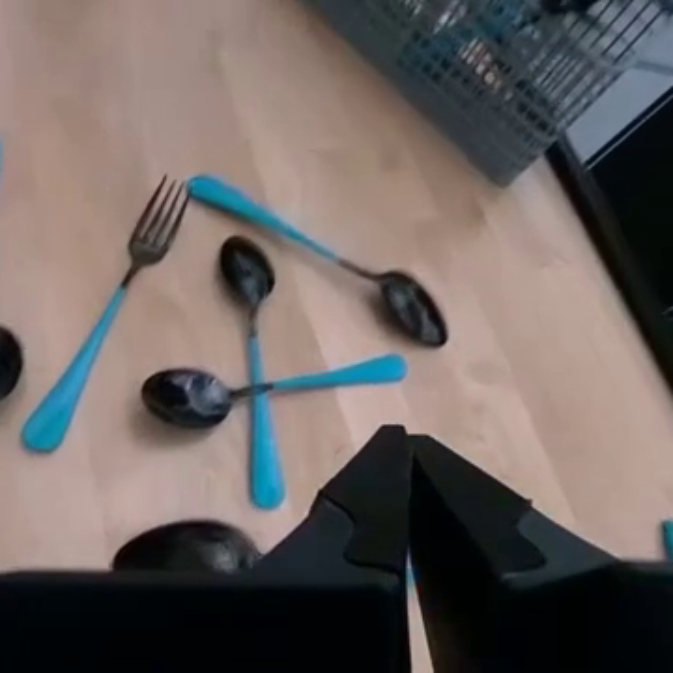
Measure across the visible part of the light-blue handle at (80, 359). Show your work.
Real size ~ 9.1 cm
Edges: (34, 451), (112, 296)
Apparent size = sqrt((112 - 34)**2 + (451 - 296)**2) = 174 px
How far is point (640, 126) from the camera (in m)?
1.562
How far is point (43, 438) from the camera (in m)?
0.284
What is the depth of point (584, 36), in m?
0.437
